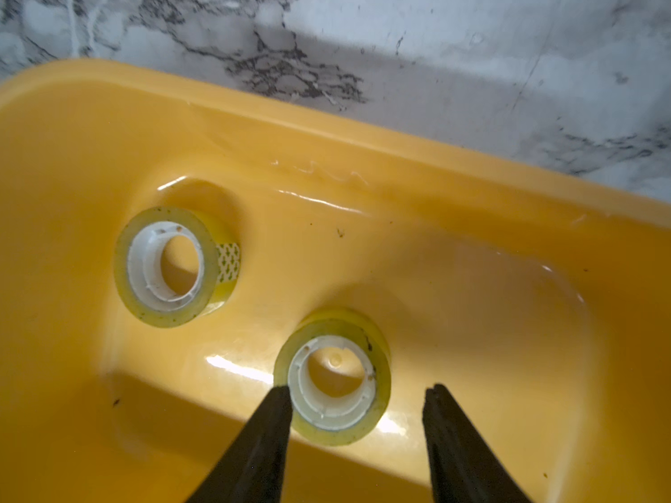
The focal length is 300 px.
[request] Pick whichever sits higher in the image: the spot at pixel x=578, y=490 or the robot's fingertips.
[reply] the robot's fingertips
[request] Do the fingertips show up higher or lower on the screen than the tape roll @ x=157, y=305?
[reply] lower
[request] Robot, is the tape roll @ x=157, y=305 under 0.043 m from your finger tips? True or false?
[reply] false
